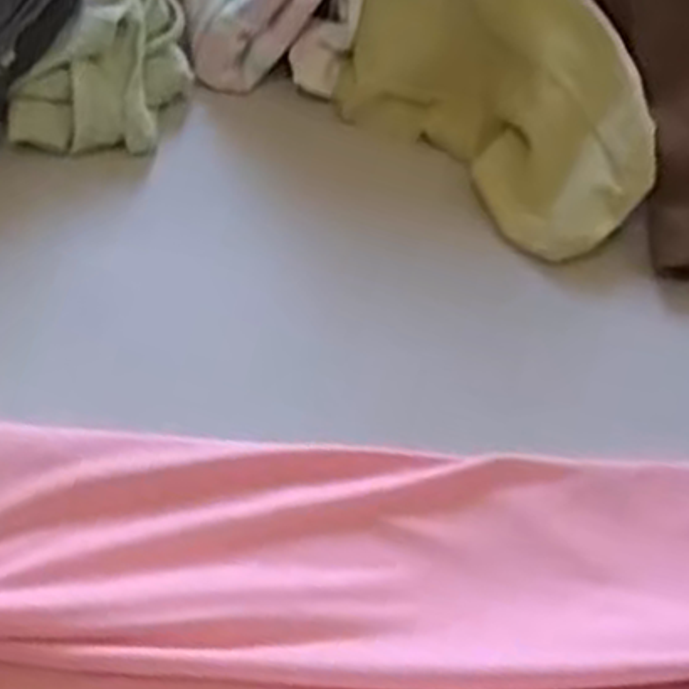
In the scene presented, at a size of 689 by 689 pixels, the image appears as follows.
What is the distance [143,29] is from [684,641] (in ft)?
1.495

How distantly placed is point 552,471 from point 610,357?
10.1cm

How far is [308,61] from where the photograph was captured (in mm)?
803

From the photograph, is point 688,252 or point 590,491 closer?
point 590,491

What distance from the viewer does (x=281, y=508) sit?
2.080 ft

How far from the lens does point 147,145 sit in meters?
0.772

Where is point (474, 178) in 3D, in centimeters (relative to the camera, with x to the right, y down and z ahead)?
(7.6, -9.7, 76.0)

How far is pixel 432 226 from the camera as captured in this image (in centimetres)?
75.9

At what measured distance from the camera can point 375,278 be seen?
75.1 cm

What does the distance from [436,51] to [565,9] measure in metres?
0.078

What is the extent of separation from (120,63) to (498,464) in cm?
32.5

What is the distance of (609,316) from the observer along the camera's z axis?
0.726 meters

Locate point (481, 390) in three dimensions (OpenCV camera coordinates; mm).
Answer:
(77, 26, 730)

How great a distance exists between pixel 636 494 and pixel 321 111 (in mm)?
314

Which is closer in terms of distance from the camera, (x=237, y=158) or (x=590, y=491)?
(x=590, y=491)

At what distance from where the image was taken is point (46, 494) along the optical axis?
2.031 ft

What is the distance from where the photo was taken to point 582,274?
73.6 cm

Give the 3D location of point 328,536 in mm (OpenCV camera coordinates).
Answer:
(-8, 94, 626)

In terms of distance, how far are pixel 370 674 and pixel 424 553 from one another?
0.222 feet

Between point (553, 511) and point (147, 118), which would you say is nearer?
point (553, 511)

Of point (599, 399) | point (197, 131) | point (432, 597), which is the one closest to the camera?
point (432, 597)

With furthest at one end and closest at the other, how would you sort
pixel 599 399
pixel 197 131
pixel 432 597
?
pixel 197 131
pixel 599 399
pixel 432 597

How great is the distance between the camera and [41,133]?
75.3 centimetres
